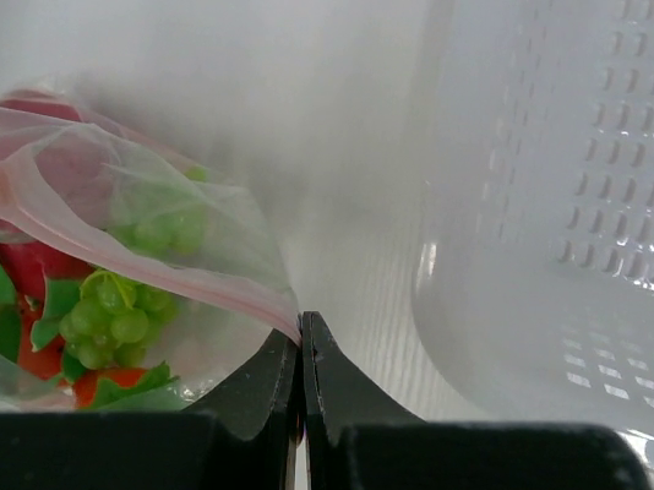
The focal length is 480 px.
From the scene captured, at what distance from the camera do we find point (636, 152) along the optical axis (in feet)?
0.71

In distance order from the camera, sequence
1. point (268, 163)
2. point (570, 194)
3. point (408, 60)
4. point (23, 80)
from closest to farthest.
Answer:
point (570, 194), point (408, 60), point (268, 163), point (23, 80)

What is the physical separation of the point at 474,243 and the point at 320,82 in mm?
123

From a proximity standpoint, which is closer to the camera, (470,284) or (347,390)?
(347,390)

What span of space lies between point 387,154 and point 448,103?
0.04 metres

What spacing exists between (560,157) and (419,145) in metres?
0.07

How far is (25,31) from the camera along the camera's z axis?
14.02 inches

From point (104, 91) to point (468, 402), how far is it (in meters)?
0.30

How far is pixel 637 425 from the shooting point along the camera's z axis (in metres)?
0.21

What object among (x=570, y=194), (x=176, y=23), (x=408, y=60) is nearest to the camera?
(x=570, y=194)

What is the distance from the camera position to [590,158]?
0.730 feet

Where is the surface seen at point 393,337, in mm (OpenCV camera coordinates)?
(35, 49, 254)

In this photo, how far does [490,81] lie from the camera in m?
0.24

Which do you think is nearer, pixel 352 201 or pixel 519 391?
pixel 519 391

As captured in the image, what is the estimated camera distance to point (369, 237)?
0.26 metres

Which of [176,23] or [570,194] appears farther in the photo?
[176,23]

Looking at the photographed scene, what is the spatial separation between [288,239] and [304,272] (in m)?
0.02

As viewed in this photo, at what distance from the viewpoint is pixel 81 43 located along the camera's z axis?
0.34 metres

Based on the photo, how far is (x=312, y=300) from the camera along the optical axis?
0.887 feet

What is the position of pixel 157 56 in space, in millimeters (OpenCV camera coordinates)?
(-111, -123, 312)

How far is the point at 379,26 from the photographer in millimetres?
261

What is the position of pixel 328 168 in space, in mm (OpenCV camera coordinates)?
(1, -43, 269)

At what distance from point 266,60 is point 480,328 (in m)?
0.19
